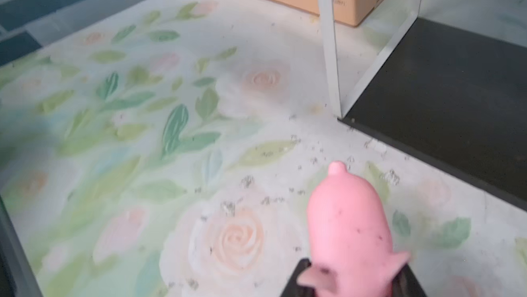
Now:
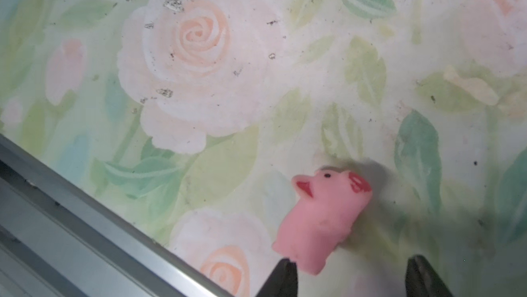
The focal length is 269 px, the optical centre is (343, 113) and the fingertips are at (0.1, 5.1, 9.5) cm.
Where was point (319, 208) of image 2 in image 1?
out of view
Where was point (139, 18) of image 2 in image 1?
[198, 209]
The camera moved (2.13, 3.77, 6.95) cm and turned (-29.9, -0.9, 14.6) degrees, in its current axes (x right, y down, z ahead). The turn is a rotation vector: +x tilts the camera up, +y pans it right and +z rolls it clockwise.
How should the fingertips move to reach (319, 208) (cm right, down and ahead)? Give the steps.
Match in image 1: out of view, so can't triangulate
Depth ≈ 11.6 cm
Right of the camera ≈ -1.1 cm
Down from the camera ≈ 3.8 cm
From the fingertips = (right, down, depth) - fingertips = (-1.1, 3.8, 11.6) - (0.1, 5.1, 9.5) = (-1.2, -1.3, 2.1) cm
Between the fingers? no
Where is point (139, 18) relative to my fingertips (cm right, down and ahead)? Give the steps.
Match in image 1: (198, 209)
Lens distortion: small
Without the rotation = (198, 209) rotated by (29.9, 0.9, -14.6) degrees = (223, 96)
Parallax in x = 223 - 139 = 84 px
Pixels from centre = 223 - 343 = -120 px
Depth = (focal length · move right - pixels from centre · move ahead) / parallax = (269 · 2.13 - (-120) · 6.95) / 84 = (572.97 - (-834)) / 84 = 1406.97 / 84 = 16.7 cm
Right of the camera ≈ -12.7 cm
Down from the camera ≈ -5.6 cm
From the fingertips = (right, down, depth) - fingertips = (-12.7, -5.6, 16.7) - (0.1, 5.1, 9.5) = (-12.8, -10.7, 7.2) cm
Between the fingers? no
